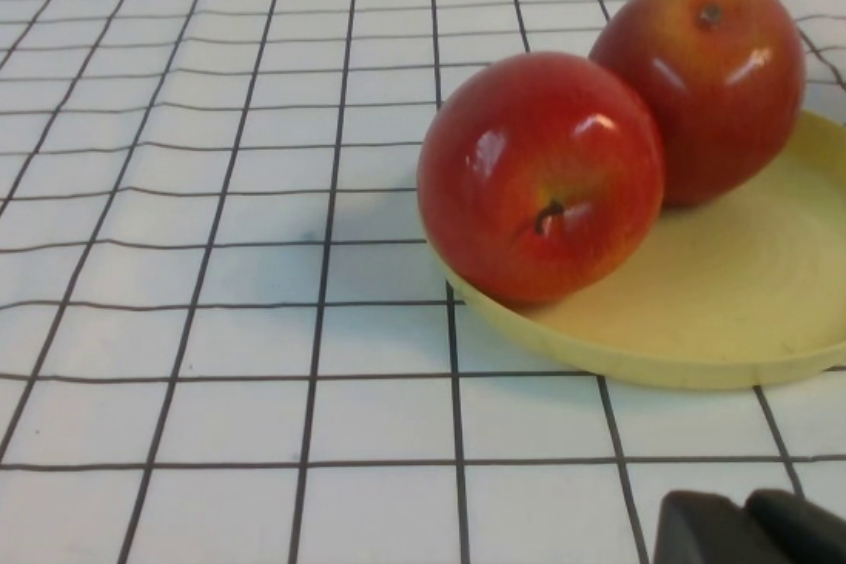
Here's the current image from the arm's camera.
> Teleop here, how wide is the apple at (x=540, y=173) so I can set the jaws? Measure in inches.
3 in.
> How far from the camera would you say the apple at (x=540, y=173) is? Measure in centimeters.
29 cm.
